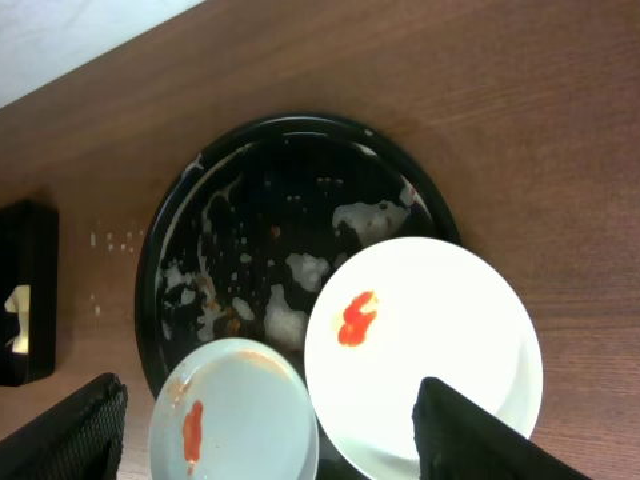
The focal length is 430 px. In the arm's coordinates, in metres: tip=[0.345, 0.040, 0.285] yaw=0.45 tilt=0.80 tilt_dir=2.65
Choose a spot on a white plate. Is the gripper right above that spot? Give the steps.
White plate: pixel (450, 334)
Spot straight below the gripper: (458, 344)
Offset right in the image ≈ -0.005 m
Offset up in the image ≈ 0.007 m
Image right, in the arm's axes = (cos(yaw), sin(yaw)) = (cos(0.45), sin(0.45)) = (0.900, 0.435)
Image up, in the arm's axes = (-sin(yaw), cos(yaw)) = (-0.435, 0.900)
Move = offset right × image right + offset up × image up = -0.005 × (0.900, 0.435) + 0.007 × (-0.435, 0.900) = (-0.008, 0.004) m
Target = tip + move = (0.345, 0.040) + (-0.008, 0.004) = (0.337, 0.044) m
Distance to move = √((-0.008)² + 0.004²) = 0.009 m
Lined up (within 0.02 m)? 0.009 < 0.02, so yes
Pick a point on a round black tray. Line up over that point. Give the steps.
Round black tray: pixel (299, 164)
Spot straight below the gripper: (458, 344)
Offset right in the image ≈ -0.139 m
Offset up in the image ≈ 0.174 m
Image right, in the arm's axes = (cos(yaw), sin(yaw)) = (cos(0.45), sin(0.45)) = (0.900, 0.435)
Image up, in the arm's axes = (-sin(yaw), cos(yaw)) = (-0.435, 0.900)
Move = offset right × image right + offset up × image up = -0.139 × (0.900, 0.435) + 0.174 × (-0.435, 0.900) = (-0.201, 0.096) m
Target = tip + move = (0.345, 0.040) + (-0.201, 0.096) = (0.144, 0.136) m
Distance to move = √((-0.201)² + 0.096²) = 0.223 m
Lined up to begin with (within 0.02 m)? 0.223 ≥ 0.02, so no
